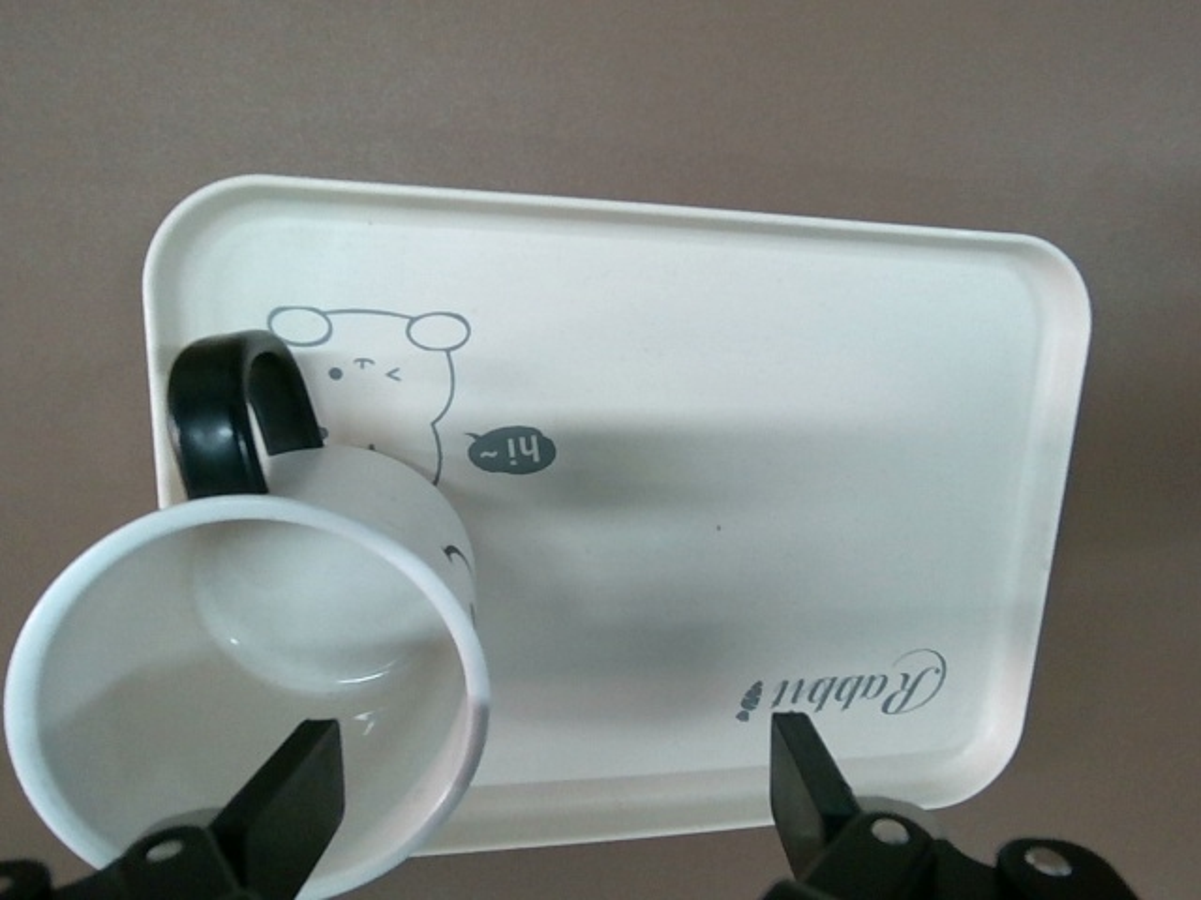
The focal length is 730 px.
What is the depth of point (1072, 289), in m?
0.26
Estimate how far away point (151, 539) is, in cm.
14.3
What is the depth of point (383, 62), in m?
0.21
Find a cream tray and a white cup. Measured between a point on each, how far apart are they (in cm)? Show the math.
Cream tray: at (753, 413), depth ≈ 25.1 cm
White cup: at (244, 696), depth ≈ 20.9 cm
Difference across the image ≈ 17.7 cm
Depth difference = 25.1 - 20.9 = 4.2 cm
Total distance = √(difference across the image² + depth difference²) = √(17.7² + 4.2²) = 18.2 cm
